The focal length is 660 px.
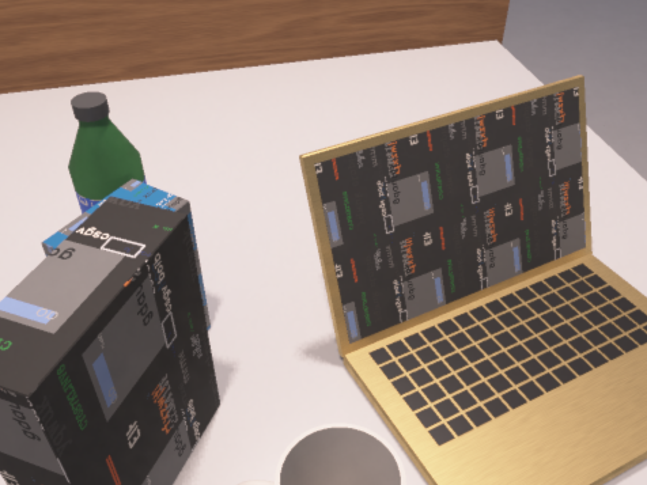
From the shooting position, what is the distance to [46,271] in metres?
0.400

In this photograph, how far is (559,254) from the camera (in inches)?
27.32

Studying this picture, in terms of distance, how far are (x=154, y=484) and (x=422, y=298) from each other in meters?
0.290

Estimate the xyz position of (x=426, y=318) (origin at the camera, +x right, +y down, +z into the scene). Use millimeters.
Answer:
(99, 73, 637)

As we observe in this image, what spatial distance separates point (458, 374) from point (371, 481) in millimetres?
161

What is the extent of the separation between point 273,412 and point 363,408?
3.08 inches

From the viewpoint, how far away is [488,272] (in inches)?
25.88

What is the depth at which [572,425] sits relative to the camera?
1.793 feet

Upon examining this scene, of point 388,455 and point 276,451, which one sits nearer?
point 388,455

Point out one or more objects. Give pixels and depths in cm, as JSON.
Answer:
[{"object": "box", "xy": [94, 381], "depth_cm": 38.2}, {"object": "laptop", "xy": [500, 311], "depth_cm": 64.6}]

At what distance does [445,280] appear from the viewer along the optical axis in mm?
636

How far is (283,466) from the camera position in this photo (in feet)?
1.365

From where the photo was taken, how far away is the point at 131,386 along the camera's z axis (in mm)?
423

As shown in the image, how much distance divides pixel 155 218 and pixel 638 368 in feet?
1.449

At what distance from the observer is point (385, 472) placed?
439 millimetres

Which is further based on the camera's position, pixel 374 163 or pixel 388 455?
pixel 374 163

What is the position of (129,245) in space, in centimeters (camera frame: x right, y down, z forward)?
(-12.2, 0.2, 41.9)
